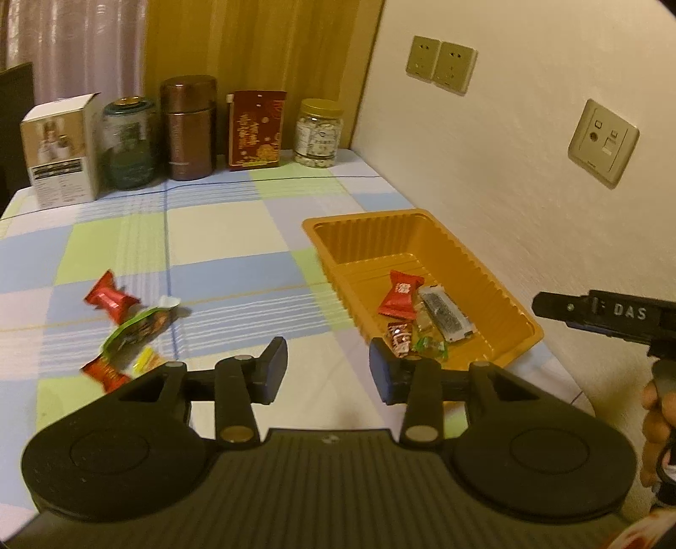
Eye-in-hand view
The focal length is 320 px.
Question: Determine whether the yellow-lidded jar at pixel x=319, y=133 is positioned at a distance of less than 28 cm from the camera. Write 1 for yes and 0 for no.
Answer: 0

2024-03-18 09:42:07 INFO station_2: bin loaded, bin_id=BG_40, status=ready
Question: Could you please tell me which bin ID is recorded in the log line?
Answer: The bin ID recorded in the log line is BG_40.

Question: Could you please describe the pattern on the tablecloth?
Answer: The tablecloth has a checked pattern in blue, green and white.

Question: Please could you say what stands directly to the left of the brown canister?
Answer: A dark green jar.

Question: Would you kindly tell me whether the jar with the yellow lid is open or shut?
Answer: It is shut.

